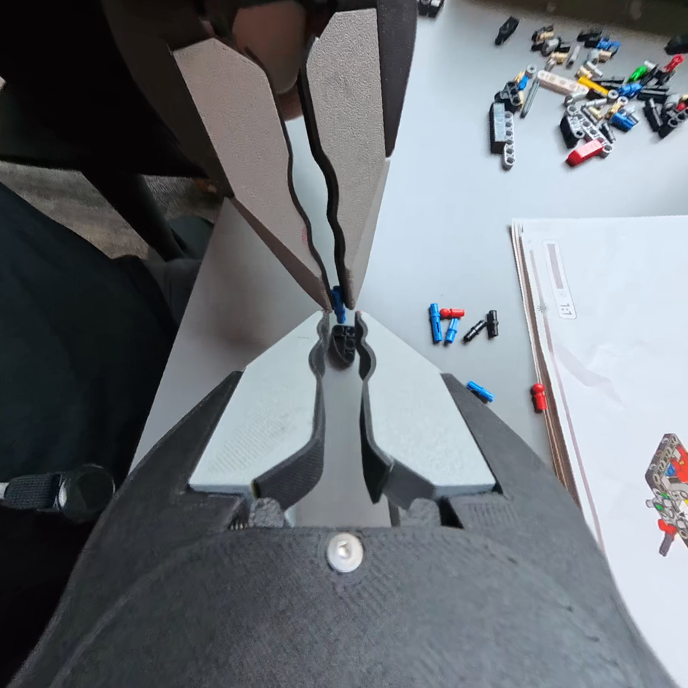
The point at 223,231 is at a depth of 20.9 cm.
Of the point at 513,244 and the blue pin at 338,306, the one farther from the camera is the point at 513,244.
Measured from the camera, the point at 535,495 is 6.3 cm away.
In camera coordinates, the point at 196,21 has a depth of 8.8 cm.
The point at 239,522 has a depth from the camera of 6.0 cm.
